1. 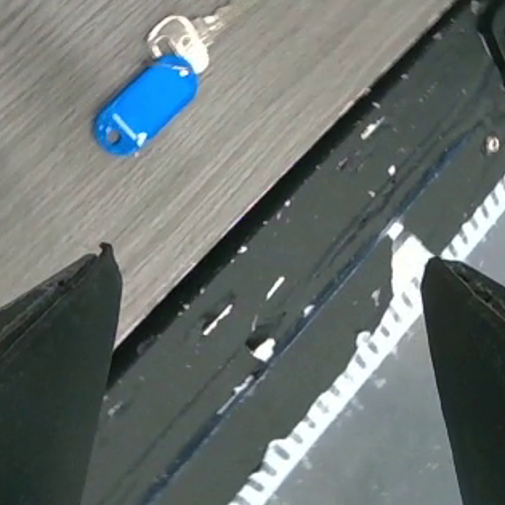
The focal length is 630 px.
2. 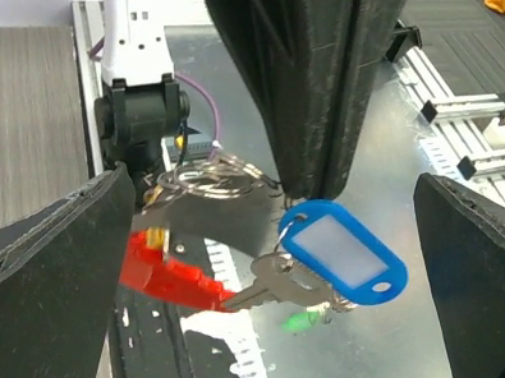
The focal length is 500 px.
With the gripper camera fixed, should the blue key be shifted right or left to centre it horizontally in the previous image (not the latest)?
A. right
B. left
A
